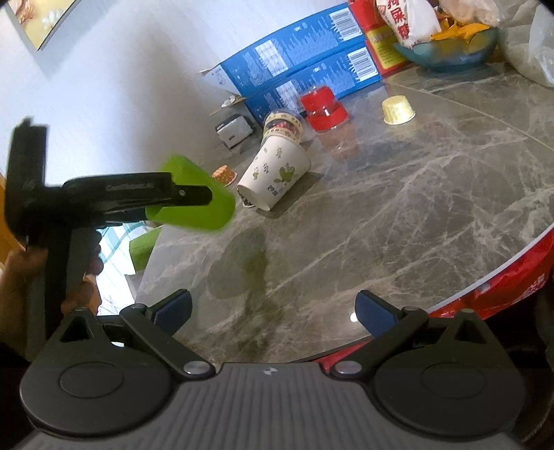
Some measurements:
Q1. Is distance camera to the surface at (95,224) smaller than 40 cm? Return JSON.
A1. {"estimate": true}

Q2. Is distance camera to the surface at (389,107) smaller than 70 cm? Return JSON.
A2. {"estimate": true}

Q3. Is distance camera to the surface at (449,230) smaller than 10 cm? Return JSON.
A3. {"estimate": false}

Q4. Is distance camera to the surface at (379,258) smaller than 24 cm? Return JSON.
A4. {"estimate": true}

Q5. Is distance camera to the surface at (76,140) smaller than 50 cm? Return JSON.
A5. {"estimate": false}

